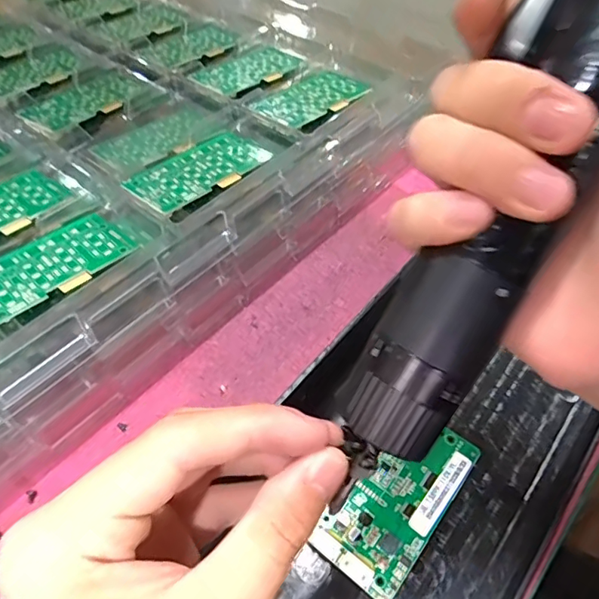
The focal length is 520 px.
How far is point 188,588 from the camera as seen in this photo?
0.435 ft

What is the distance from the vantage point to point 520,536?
0.856 feet

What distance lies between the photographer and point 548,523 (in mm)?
264

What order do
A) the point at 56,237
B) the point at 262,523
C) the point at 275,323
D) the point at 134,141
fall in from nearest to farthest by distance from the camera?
the point at 262,523
the point at 56,237
the point at 275,323
the point at 134,141

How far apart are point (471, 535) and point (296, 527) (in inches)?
6.16

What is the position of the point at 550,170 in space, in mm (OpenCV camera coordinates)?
(64, -33, 132)

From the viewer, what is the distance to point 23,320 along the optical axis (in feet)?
0.892

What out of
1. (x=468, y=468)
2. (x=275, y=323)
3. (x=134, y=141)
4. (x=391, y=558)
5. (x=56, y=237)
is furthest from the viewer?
(x=134, y=141)

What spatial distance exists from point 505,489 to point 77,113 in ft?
1.250

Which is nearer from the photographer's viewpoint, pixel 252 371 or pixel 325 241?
pixel 252 371

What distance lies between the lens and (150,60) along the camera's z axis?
43.0 cm

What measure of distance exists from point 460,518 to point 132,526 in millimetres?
191

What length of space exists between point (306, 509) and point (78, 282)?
0.643ft

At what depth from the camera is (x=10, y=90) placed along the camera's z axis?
40.9 cm

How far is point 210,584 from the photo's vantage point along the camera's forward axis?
13.3cm

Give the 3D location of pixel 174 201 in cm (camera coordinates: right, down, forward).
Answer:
(-7.7, -6.0, 31.7)

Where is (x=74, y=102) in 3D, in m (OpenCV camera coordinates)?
(-0.173, -0.151, 0.395)

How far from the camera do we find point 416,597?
0.794 ft

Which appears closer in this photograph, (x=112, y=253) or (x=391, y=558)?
(x=391, y=558)

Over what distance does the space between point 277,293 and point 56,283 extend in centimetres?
14.2

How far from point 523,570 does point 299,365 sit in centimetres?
16.0

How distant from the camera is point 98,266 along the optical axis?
29.0cm

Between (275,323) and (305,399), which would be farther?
(275,323)
